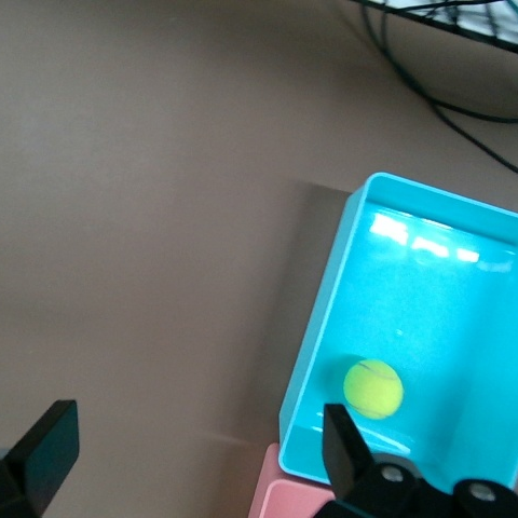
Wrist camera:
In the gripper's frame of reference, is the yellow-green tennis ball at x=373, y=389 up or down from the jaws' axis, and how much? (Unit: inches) 4.6 down
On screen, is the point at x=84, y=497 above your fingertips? no
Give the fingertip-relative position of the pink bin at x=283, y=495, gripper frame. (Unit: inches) 3.1 to the right, 11.0 down, 13.1 forward
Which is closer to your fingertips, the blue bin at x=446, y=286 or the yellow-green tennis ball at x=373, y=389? yellow-green tennis ball
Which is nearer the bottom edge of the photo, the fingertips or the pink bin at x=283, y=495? the pink bin at x=283, y=495
